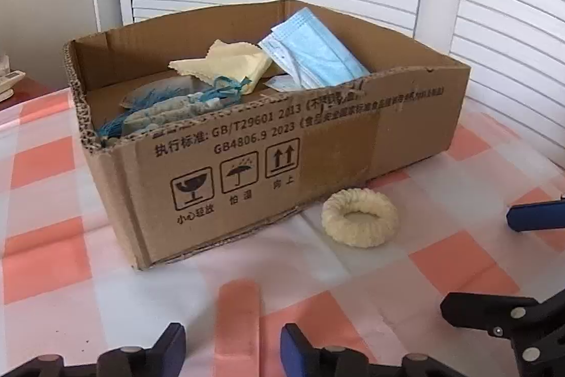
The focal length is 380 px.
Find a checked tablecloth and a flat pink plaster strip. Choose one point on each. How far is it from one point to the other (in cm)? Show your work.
Checked tablecloth: at (34, 257), depth: about 20.7 cm
Flat pink plaster strip: at (237, 343), depth: about 16.6 cm
Offset across the image: about 12.7 cm
Depth offset = 20.7 - 16.6 = 4.1 cm
Total distance = sqrt(offset across the image^2 + depth offset^2) = sqrt(12.7^2 + 4.1^2) = 13.3 cm
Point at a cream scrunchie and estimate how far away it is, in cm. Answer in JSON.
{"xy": [360, 216], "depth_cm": 21.8}
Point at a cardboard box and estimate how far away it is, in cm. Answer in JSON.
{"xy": [289, 166], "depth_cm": 19.4}
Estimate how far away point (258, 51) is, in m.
0.363
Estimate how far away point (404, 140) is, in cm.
22.5
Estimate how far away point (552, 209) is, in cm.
18.0
